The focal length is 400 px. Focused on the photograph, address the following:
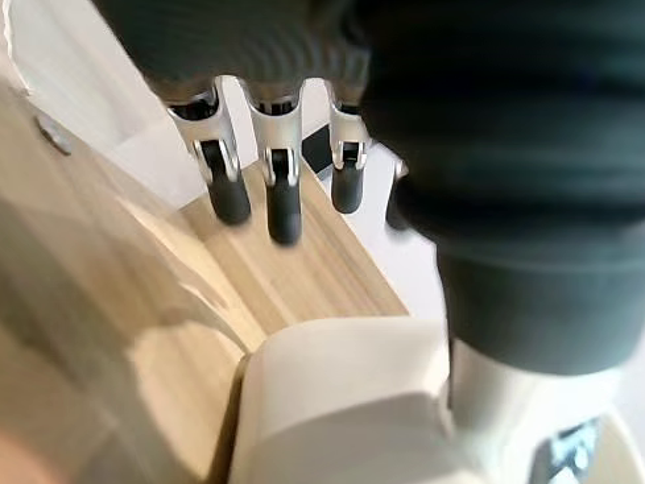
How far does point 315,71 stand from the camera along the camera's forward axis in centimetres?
7.2

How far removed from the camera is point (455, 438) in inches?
2.66

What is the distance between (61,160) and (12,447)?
85 mm

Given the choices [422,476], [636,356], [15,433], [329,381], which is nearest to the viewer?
[15,433]

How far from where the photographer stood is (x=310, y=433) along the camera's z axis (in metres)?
0.078

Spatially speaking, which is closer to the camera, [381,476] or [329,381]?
[381,476]

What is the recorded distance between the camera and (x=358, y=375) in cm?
9.4

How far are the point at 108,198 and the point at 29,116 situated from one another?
0.090 feet

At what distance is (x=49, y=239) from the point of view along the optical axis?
0.228 feet

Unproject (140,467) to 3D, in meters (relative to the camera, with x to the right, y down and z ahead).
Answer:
(-0.025, 0.031, 0.052)

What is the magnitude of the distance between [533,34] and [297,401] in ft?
0.259

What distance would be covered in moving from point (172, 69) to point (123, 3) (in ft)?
0.049

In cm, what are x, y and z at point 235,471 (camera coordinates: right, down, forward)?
(-1.6, 4.2, 7.0)

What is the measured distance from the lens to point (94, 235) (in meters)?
0.089

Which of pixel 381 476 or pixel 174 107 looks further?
pixel 174 107

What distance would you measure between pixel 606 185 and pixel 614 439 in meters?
0.084

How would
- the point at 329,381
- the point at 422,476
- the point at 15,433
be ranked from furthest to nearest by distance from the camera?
the point at 329,381 → the point at 422,476 → the point at 15,433

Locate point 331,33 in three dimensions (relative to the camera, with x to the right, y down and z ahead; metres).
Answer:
(0.001, -0.031, 0.062)

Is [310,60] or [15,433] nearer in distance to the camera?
[15,433]

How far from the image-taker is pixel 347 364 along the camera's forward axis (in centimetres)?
9.8

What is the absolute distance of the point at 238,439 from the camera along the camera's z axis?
82mm

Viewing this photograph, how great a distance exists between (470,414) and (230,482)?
4.4 cm

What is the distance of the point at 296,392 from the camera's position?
0.092m
